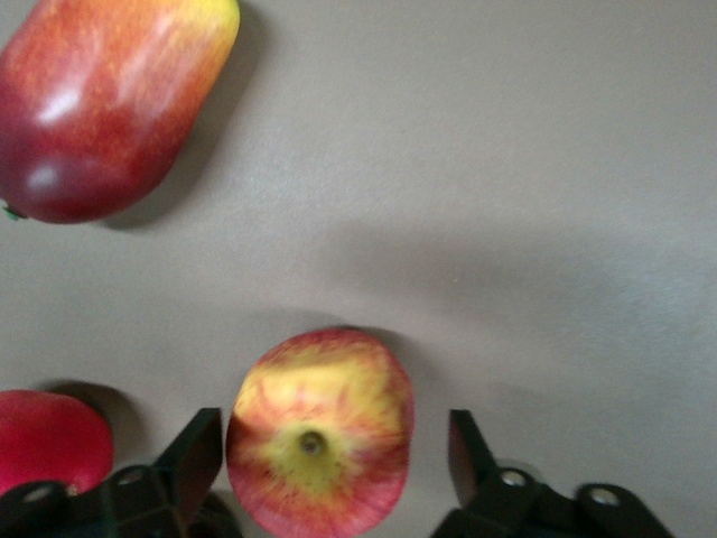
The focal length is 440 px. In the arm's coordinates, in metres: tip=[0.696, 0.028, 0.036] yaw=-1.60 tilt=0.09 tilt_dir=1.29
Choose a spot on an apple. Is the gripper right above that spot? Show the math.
Apple: at (319, 430)
Going straight down, the gripper lands at: (334, 438)
Offset right in the picture: about 0.000 m
Offset up in the picture: about 0.014 m
Picture right, in the arm's axes = (cos(yaw), sin(yaw)) = (cos(-1.60), sin(-1.60)) = (-0.029, -1.000)
Picture up, in the arm's axes = (-sin(yaw), cos(yaw)) = (1.000, -0.029)
Move = offset right * picture right + offset up * picture up = 0.000 * (-0.029, -1.000) + 0.014 * (1.000, -0.029) = (0.014, 0.000) m
Goal = tip + move = (0.696, 0.028) + (0.014, 0.000) = (0.710, 0.028) m
Length of the move = sqrt(0.014^2 + 0.000^2) = 0.014 m
Lined up (within 0.02 m)? 0.014 < 0.02, so yes
